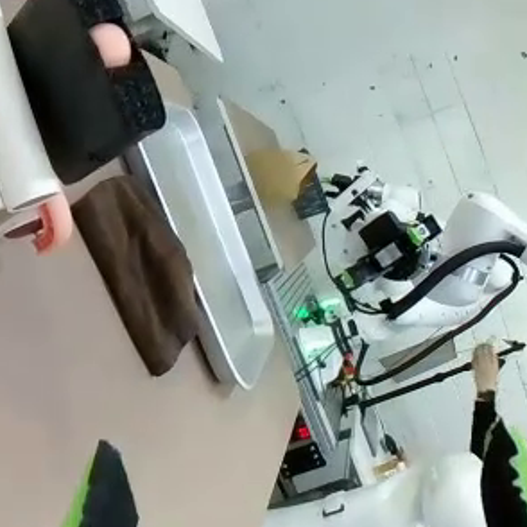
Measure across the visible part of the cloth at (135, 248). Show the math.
Real size ≈ 16.6 cm
Edges: (104, 181), (182, 346)
Size in the image = √((182 - 104)² + (346 - 181)²) = 183 px
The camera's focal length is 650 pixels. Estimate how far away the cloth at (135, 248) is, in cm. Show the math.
Depth = focal length · real size / size in the image = 650 · 16.6 / 183 = 59.0 cm
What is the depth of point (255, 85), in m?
4.143
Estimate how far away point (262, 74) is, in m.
4.127
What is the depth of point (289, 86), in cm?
410.8
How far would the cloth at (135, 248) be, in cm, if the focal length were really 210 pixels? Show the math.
Depth = focal length · real size / size in the image = 210 · 16.6 / 183 = 19.0 cm
